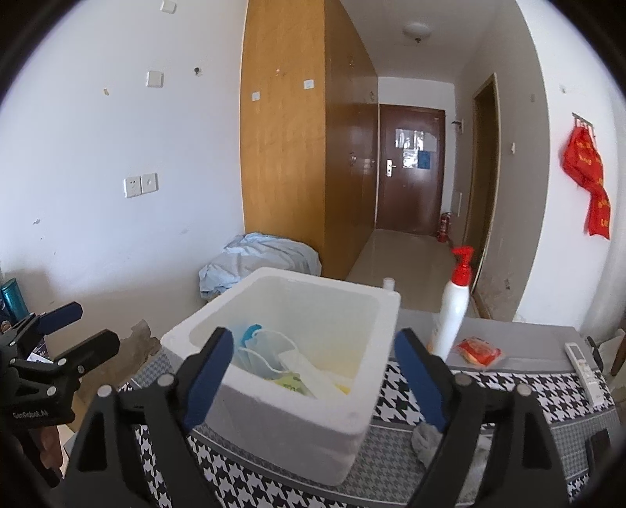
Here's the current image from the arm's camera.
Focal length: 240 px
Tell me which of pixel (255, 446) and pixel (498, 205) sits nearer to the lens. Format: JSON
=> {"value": "pixel (255, 446)"}
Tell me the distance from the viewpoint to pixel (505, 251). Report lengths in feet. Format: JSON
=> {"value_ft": 4.2}
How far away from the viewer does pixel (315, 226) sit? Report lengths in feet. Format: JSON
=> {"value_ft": 4.7}
